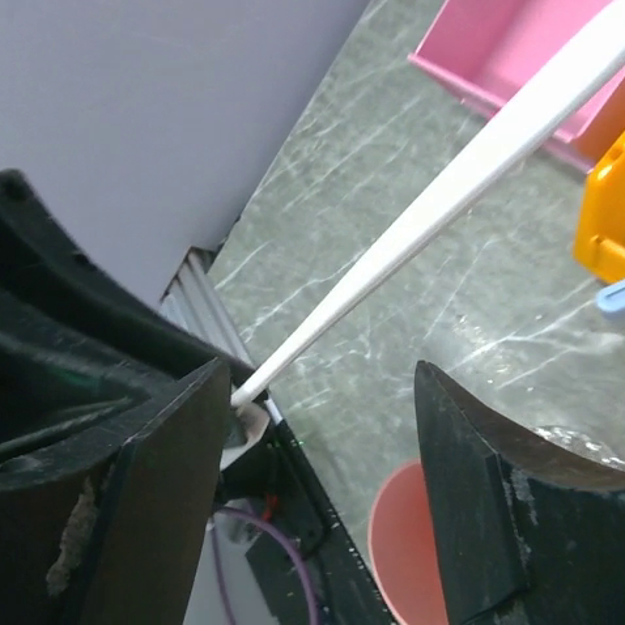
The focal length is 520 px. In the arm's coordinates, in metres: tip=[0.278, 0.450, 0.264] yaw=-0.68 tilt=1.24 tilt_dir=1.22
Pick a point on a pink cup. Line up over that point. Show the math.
Pink cup: at (400, 532)
Where the gripper would land: (600, 404)
Error right in the picture: about -0.073 m
Error up in the picture: about -0.069 m
Picture right, in the arm's axes = (cos(yaw), sin(yaw)) = (cos(-0.68), sin(-0.68)) = (0.778, -0.629)
Picture up, in the arm's axes = (-sin(yaw), cos(yaw)) = (0.629, 0.778)
Move = error right * picture right + error up * picture up = -0.073 * (0.778, -0.629) + (-0.069) * (0.629, 0.778) = (-0.100, -0.008) m
Target = tip + move = (0.278, 0.450) + (-0.100, -0.008) = (0.178, 0.442) m
Distance to move = sqrt((-0.100)^2 + (-0.008)^2) = 0.100 m
Lined up before moving (within 0.02 m)? 0.100 >= 0.02, so no
